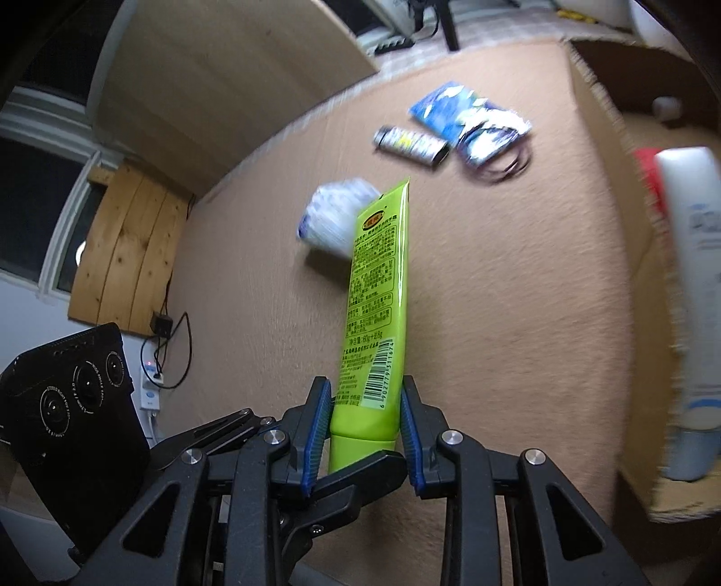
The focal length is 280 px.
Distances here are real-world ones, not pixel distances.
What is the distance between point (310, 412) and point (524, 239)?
151 millimetres

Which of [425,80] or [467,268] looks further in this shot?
[425,80]

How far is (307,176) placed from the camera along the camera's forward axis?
29.8 cm

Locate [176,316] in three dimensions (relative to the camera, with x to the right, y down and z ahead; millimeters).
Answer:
(-391, 9, 496)

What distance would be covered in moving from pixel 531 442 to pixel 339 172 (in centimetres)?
28.4

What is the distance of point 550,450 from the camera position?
0.11 metres

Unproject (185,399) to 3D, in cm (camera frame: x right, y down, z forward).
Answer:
(-30.3, 14.9, 39.3)

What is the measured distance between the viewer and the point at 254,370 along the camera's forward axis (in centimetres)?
27.6

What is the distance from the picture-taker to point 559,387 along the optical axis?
11.7 cm

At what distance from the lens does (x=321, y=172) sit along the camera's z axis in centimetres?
28.1

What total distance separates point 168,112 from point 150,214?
31.6 centimetres

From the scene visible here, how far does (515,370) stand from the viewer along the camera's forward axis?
0.14m

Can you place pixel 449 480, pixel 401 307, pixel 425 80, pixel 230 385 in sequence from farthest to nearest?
pixel 230 385
pixel 425 80
pixel 401 307
pixel 449 480

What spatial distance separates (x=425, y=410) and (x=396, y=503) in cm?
10.9

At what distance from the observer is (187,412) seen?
0.38 metres

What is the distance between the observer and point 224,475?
64 millimetres

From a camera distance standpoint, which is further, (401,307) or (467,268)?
(467,268)
